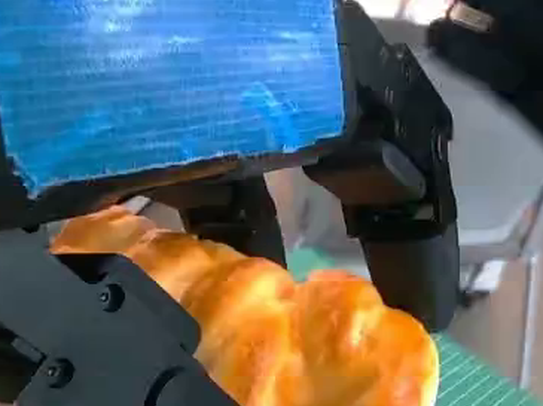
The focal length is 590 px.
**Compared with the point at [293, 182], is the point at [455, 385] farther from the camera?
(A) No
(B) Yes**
A

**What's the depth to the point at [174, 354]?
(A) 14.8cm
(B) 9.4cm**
B

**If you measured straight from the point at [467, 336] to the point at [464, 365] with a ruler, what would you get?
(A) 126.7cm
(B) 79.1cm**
A

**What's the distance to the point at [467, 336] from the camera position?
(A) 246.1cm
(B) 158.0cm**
B

